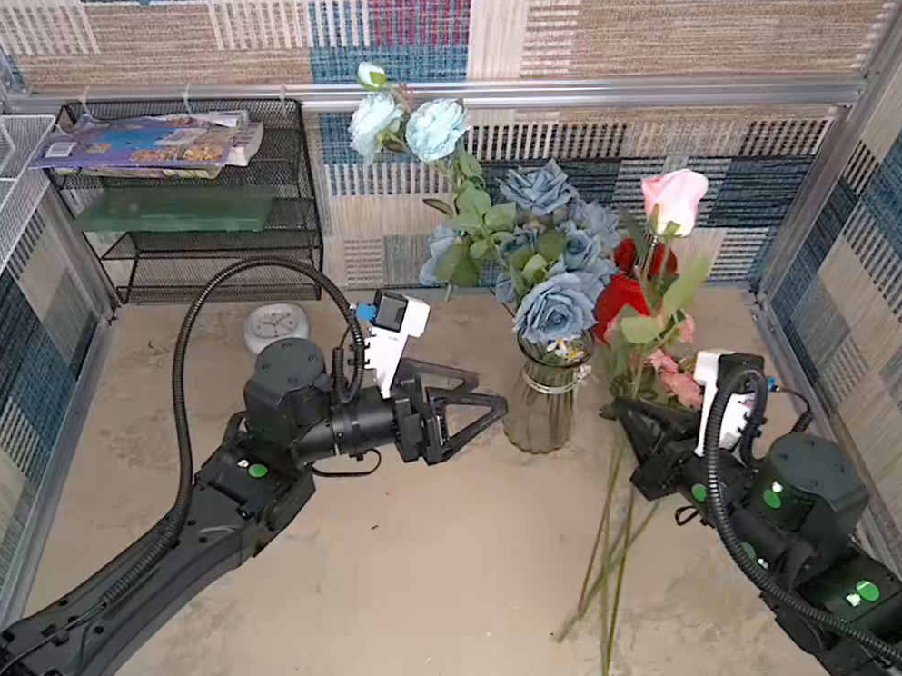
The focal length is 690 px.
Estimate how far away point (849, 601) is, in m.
0.51
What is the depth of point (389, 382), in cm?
61.4
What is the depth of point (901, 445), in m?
0.94
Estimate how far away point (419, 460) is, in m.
0.62
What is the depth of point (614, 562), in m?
0.91
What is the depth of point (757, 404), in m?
0.57
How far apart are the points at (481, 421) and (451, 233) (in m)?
0.29
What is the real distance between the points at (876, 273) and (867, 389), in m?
0.17
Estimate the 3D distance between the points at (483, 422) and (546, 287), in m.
0.18
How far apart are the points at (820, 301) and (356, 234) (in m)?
0.77
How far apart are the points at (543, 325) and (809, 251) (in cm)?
66.7
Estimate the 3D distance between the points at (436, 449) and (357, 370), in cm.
10.2
